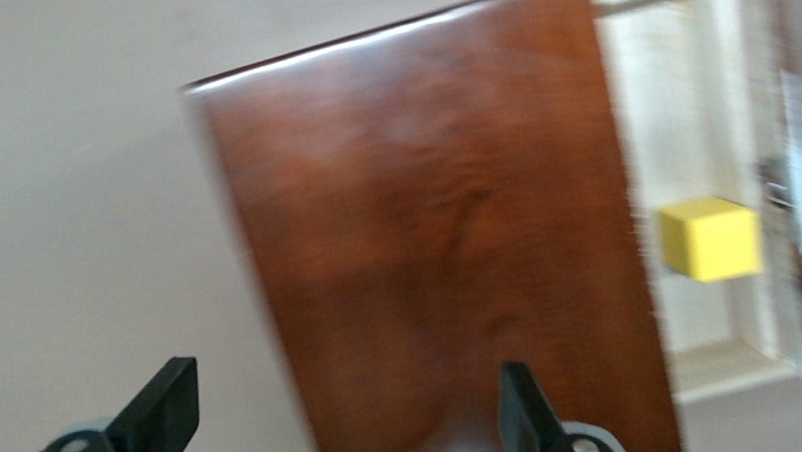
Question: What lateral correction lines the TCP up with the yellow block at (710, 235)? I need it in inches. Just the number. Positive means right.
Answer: +10.1

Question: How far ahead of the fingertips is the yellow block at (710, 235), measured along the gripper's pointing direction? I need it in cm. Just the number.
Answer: 22.0

